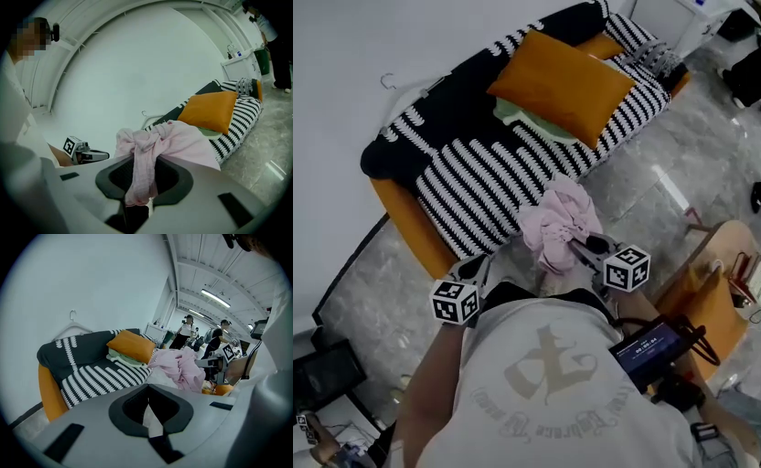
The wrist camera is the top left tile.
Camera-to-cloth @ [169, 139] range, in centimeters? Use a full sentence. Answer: As far as I can tell, the cloth @ [169, 139] is 10 centimeters from the camera.
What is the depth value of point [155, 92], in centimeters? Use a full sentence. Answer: In this image, the depth of point [155, 92] is roughly 86 centimeters.
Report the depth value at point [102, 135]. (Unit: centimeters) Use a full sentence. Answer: The camera depth at point [102, 135] is 109 centimeters.
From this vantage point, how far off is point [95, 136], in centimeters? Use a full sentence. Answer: The camera depth at point [95, 136] is 111 centimeters.
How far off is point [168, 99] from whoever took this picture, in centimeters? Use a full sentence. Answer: Point [168, 99] is at a depth of 87 centimeters.
